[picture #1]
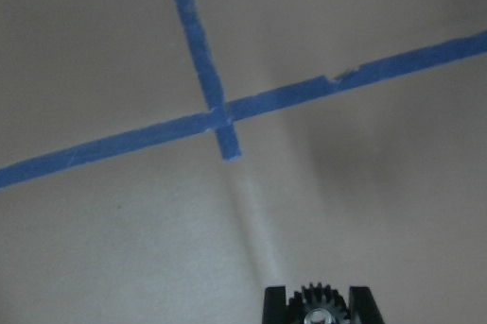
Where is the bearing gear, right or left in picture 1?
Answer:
right
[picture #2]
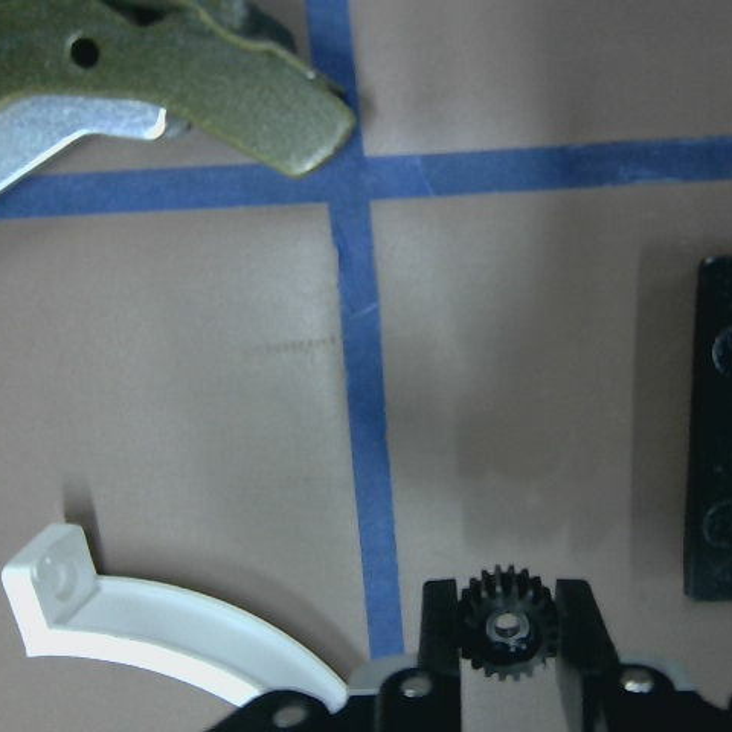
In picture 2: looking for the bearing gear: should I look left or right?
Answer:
right
